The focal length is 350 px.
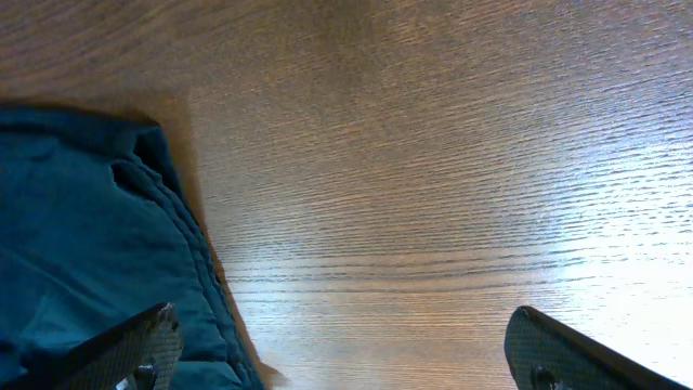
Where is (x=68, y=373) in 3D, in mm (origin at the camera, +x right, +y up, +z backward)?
(-46, -30, -58)

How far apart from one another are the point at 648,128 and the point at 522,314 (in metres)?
0.109

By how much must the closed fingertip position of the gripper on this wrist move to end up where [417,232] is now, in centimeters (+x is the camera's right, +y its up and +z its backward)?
(4.0, 1.4, -9.6)

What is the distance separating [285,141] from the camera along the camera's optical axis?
18.7cm

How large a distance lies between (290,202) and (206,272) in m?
0.095

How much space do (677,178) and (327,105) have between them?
0.154 m

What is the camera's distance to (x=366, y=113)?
0.168 m

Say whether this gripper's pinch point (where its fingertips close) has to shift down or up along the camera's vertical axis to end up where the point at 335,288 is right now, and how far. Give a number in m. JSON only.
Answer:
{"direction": "down", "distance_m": 0.026}

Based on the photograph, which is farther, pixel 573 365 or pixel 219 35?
pixel 219 35

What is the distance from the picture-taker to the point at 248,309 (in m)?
0.261

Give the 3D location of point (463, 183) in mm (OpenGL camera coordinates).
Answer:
(59, 5, -171)

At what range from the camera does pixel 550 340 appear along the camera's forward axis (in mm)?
76

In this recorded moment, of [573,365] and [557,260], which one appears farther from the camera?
[557,260]

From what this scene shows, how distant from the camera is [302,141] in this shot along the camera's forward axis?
0.605 ft

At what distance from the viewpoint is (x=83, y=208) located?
245 millimetres

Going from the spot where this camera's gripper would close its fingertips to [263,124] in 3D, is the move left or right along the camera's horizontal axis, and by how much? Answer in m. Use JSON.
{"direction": "left", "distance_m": 0.042}

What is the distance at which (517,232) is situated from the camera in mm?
175

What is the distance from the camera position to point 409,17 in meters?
0.145

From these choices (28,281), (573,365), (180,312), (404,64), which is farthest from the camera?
(28,281)

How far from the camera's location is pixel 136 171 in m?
0.216

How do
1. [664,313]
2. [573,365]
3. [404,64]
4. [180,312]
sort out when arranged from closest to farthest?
1. [573,365]
2. [404,64]
3. [664,313]
4. [180,312]

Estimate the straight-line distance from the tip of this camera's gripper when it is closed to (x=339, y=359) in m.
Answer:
0.186

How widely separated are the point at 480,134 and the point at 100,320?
33.1 centimetres

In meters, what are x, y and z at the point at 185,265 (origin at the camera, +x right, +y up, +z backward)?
(-0.111, -0.051, -0.247)

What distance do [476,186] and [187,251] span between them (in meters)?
0.191

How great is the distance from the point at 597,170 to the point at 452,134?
6.4 centimetres
